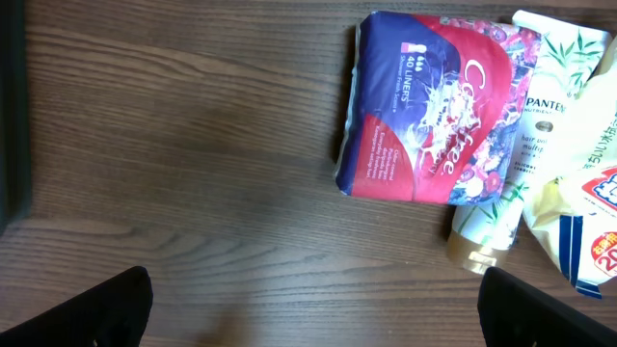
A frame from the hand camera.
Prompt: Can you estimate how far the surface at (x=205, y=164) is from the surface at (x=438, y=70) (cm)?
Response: 20.2

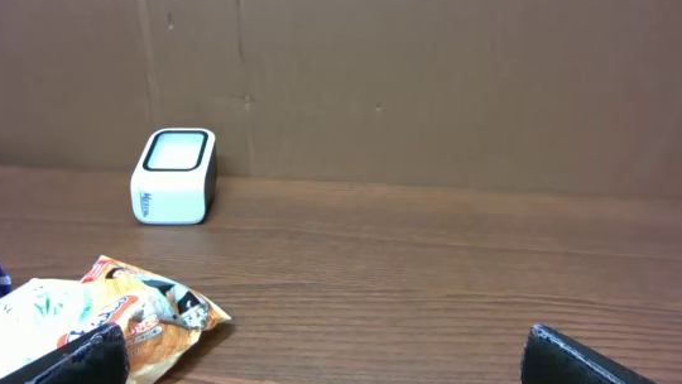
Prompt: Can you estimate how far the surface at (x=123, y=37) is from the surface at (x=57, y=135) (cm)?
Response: 21.0

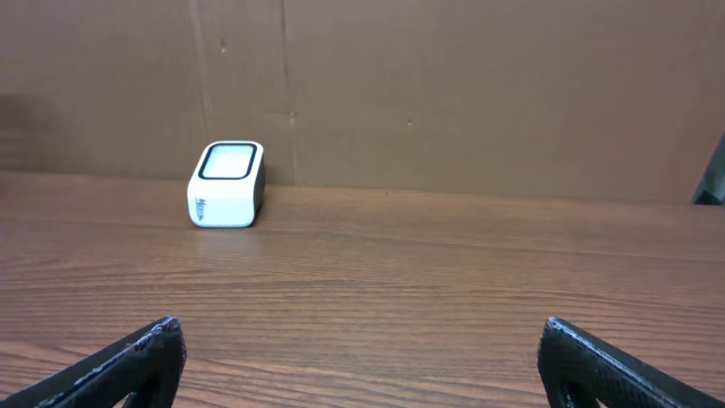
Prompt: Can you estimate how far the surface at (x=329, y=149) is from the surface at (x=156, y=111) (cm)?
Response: 30.0

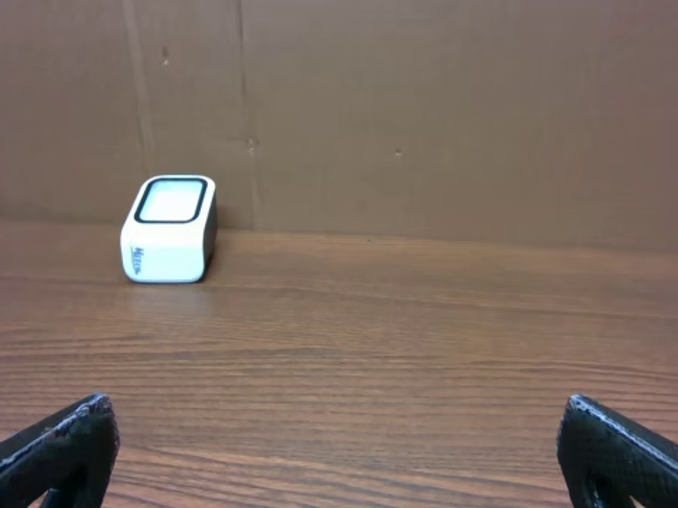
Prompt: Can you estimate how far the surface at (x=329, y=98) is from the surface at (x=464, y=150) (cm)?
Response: 18.0

